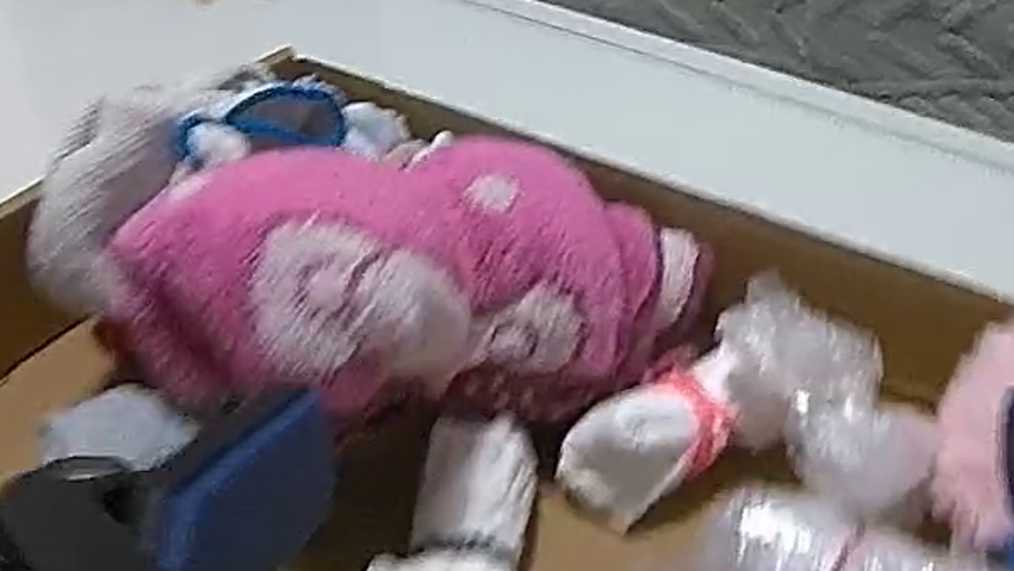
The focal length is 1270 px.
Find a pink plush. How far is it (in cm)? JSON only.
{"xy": [481, 279], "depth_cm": 28.8}
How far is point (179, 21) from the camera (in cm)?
55.8
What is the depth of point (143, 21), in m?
0.556
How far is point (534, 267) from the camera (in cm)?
29.6
